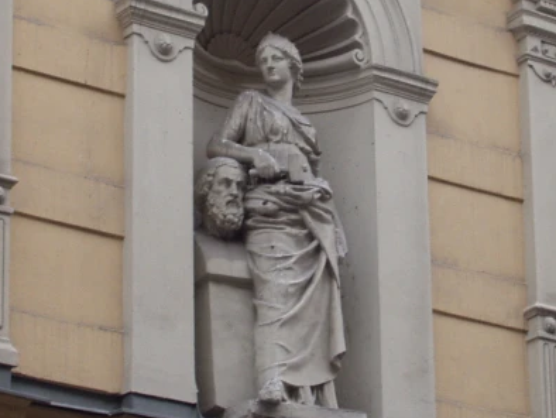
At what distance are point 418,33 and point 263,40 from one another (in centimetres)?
80

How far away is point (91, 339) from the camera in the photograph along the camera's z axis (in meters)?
10.9

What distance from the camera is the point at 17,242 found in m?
10.9

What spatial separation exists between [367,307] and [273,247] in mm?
612

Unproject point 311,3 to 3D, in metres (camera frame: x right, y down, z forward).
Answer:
(0.16, -1.00, 12.51)

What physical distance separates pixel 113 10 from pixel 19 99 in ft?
2.39

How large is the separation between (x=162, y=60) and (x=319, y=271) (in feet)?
3.88

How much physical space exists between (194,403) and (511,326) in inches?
78.7

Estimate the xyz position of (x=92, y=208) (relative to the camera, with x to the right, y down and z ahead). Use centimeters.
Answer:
(-80, 0, 1118)

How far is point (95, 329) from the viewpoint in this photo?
11.0 m

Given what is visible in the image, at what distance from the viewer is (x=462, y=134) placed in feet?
41.4

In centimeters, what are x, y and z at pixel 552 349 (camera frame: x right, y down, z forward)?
(132, 67, 1238)

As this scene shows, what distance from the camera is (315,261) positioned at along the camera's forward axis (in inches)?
458

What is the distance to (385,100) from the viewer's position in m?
12.3

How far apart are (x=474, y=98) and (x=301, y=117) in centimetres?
112

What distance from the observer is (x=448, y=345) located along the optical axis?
12101mm

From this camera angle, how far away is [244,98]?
1204cm

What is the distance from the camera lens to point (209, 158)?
11936 millimetres
